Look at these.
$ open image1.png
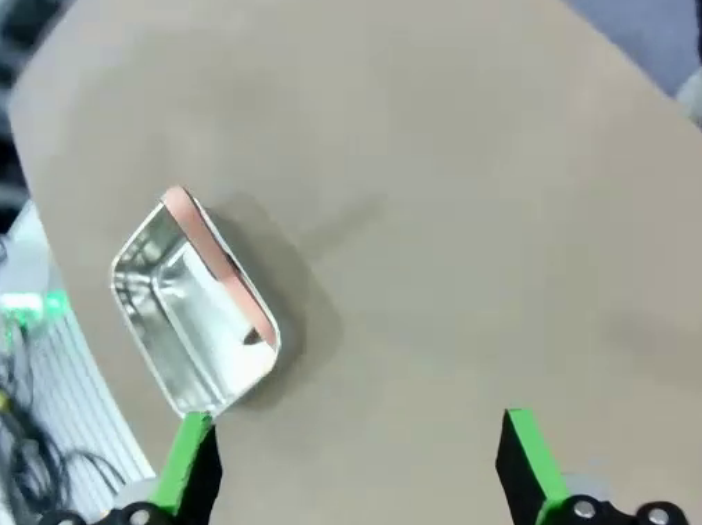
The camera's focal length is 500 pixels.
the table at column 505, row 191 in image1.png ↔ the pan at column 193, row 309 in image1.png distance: 12.1 inches.
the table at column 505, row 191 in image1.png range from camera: 14.8 inches.
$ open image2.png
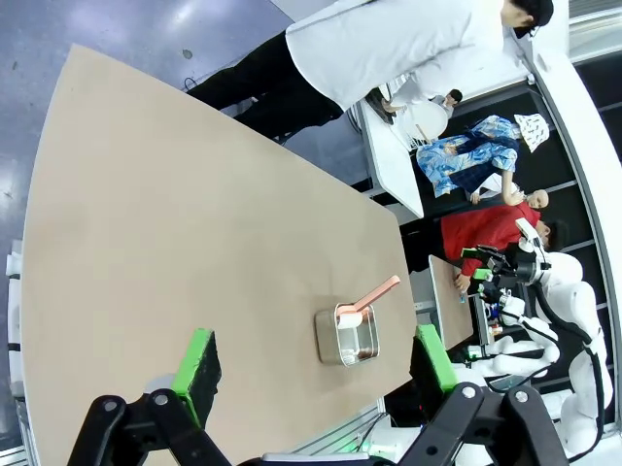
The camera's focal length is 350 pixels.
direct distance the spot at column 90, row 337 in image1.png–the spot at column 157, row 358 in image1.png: 6.6 inches.
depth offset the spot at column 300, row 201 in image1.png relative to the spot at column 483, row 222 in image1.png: 2.5 inches.
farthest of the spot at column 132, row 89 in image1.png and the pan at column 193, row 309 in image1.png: The spot at column 132, row 89 in image1.png.
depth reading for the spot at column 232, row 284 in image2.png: 20.7 inches.
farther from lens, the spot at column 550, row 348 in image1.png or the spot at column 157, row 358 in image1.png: The spot at column 157, row 358 in image1.png.
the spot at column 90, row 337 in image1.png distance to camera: 20.9 inches.
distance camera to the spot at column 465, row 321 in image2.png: 103.0 inches.
